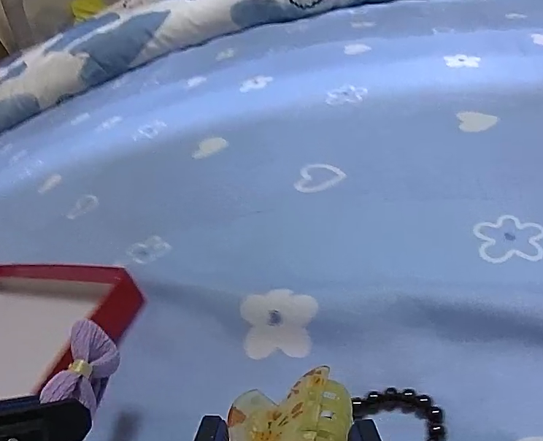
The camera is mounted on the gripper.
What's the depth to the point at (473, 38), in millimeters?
511 mm
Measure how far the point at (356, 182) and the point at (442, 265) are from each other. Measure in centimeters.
10.5 cm
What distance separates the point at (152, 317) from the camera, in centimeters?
26.4 cm
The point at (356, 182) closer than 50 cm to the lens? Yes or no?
yes
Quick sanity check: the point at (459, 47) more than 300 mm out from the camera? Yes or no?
yes
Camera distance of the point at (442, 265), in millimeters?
225 mm
